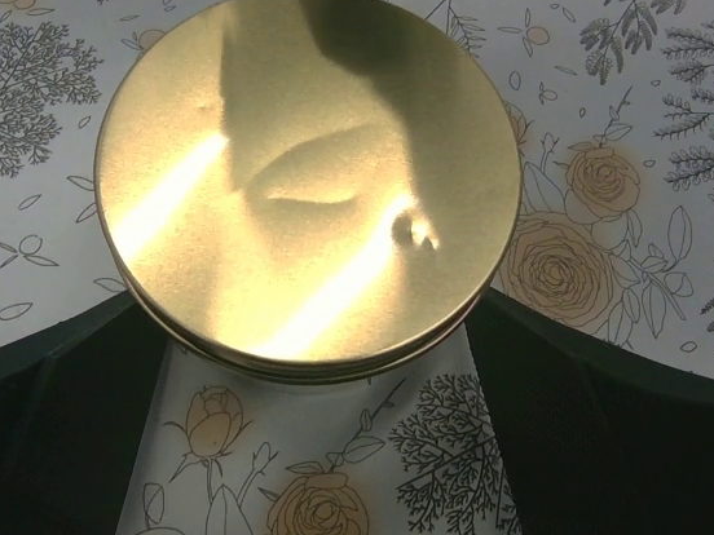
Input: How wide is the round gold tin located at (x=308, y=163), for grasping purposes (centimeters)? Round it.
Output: Around 8 cm across.
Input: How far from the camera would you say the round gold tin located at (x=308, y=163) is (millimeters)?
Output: That's 93 mm.
